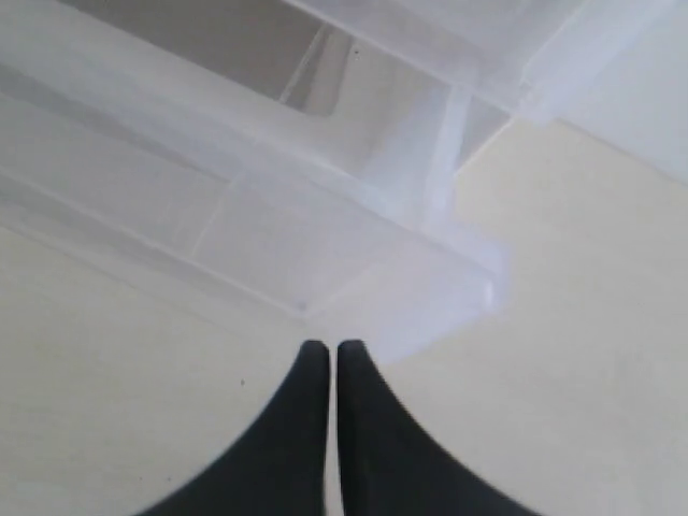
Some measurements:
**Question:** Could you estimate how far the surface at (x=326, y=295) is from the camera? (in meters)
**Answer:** 0.263 m

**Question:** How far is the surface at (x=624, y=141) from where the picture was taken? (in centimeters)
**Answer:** 45.5 cm

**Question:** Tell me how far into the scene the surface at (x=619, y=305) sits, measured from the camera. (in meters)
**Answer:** 0.363 m

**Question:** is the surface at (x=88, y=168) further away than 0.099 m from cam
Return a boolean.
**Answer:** true

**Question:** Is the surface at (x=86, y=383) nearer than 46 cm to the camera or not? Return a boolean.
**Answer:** true

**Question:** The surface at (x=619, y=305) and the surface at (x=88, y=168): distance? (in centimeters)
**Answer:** 33.4 cm

